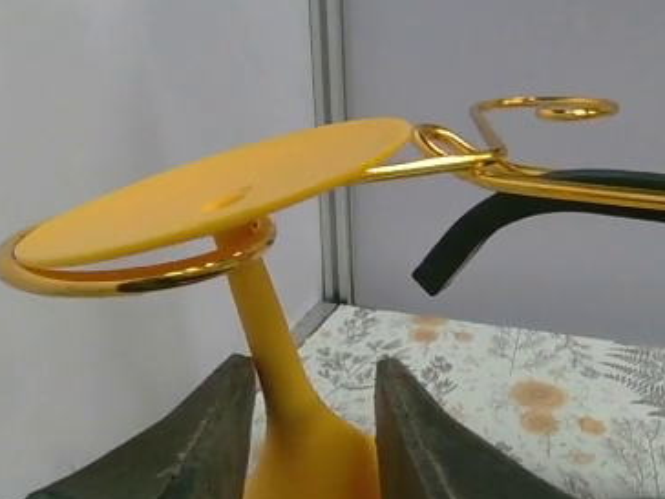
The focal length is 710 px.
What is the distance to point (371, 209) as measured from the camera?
80.1 centimetres

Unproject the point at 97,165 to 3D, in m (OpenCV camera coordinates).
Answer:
(-0.149, -0.053, 0.452)

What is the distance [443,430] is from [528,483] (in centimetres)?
2.0

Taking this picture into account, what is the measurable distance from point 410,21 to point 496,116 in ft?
0.42

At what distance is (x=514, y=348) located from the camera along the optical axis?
2.190ft

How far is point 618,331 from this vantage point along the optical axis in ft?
2.42

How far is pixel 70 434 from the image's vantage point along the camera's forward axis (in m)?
0.45

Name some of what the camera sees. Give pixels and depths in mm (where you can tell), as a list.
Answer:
- stem (273, 331): 139 mm
- gold ring hook (126, 276)

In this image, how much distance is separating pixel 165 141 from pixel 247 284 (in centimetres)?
40.7

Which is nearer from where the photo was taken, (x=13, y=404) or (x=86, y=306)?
(x=13, y=404)

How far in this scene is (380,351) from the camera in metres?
0.67

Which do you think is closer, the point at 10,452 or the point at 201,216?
the point at 201,216

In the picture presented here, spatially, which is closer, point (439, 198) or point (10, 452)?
point (10, 452)

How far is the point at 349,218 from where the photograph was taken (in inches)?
31.83

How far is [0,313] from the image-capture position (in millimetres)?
388

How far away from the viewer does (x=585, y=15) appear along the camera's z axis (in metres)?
0.66

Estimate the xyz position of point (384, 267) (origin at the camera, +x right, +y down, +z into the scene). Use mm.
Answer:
(60, 22, 820)

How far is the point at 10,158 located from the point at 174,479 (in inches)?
13.84
